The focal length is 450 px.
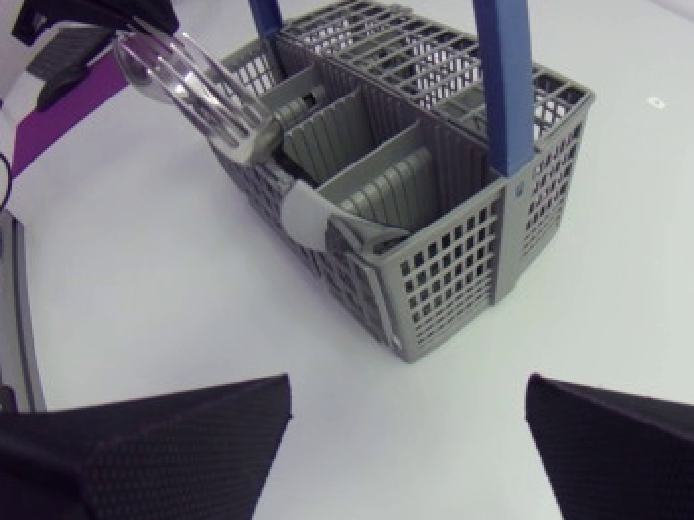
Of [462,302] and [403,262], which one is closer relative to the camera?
[403,262]

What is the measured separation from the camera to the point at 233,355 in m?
0.29

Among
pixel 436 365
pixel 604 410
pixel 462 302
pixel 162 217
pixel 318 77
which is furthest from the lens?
pixel 162 217

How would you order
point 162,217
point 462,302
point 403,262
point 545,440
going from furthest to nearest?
1. point 162,217
2. point 462,302
3. point 403,262
4. point 545,440

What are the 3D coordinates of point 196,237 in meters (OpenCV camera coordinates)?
(-0.130, -0.020, 0.368)

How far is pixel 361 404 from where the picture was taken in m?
0.26

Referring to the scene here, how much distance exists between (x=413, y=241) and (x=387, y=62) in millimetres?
142

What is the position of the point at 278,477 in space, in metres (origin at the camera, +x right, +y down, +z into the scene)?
(-0.044, 0.127, 0.241)

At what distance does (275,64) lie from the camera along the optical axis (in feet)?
1.01

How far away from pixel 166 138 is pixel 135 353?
10.42 inches

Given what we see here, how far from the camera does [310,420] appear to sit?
0.844 ft

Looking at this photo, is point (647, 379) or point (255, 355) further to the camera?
point (255, 355)

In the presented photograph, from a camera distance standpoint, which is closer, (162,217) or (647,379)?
(647,379)

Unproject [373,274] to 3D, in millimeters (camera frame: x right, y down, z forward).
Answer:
(10, 6, 177)

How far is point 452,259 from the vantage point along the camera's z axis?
19.8 centimetres

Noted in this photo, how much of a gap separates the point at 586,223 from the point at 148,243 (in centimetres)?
36.4

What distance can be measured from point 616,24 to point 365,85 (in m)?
0.43

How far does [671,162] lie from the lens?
0.984ft

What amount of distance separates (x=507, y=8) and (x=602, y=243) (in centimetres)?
21.3

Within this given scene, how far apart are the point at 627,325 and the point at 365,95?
215 millimetres

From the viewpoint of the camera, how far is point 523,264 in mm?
264

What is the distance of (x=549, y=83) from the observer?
209mm

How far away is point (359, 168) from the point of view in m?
0.21
